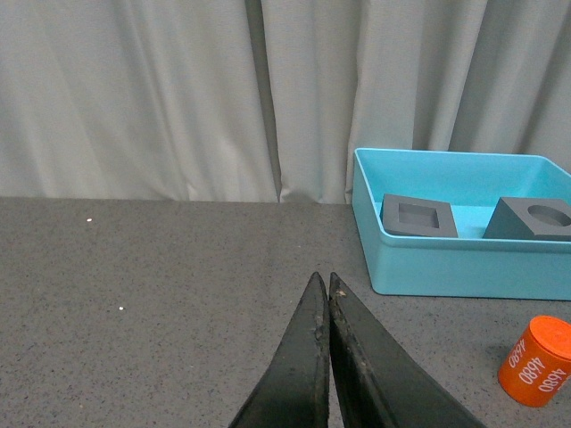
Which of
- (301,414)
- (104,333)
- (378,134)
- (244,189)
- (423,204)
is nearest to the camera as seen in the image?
(301,414)

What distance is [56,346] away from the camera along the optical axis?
0.39 metres

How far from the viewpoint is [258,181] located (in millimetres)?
624

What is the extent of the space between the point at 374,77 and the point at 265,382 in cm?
52.4

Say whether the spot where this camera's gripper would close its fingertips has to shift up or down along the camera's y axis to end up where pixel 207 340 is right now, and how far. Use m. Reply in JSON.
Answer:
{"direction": "down", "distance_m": 0.118}

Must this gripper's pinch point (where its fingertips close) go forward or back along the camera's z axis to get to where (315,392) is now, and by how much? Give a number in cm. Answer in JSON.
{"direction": "back", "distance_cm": 4.2}

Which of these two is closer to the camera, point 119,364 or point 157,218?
point 119,364

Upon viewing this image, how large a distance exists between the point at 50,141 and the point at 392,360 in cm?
68.0

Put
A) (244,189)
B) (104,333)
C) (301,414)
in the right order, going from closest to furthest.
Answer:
(301,414)
(104,333)
(244,189)

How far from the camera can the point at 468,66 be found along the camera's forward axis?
0.52 metres

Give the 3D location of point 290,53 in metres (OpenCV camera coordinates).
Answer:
(0.008, -0.226, 0.481)

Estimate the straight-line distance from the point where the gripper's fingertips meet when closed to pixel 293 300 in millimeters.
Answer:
360

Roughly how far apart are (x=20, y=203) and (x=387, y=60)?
0.66m

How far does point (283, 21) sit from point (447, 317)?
428 millimetres

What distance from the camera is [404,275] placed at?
0.43 m

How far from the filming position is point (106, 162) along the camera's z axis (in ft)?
1.97

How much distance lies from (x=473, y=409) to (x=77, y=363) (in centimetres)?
40.2

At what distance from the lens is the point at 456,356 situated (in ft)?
1.27

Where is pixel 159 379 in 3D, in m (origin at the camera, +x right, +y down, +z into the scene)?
(-0.128, 0.163, 0.359)

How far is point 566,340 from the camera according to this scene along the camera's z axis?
0.32m

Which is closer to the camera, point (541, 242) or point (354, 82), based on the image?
point (541, 242)

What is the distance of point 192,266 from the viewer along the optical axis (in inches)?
19.78

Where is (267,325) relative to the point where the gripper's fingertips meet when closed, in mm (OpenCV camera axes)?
(-31, 106, 319)

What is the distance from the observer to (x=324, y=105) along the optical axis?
561 mm

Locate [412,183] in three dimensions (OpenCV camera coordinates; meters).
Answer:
(0.226, -0.064, 0.628)

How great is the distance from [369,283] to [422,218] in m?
0.11
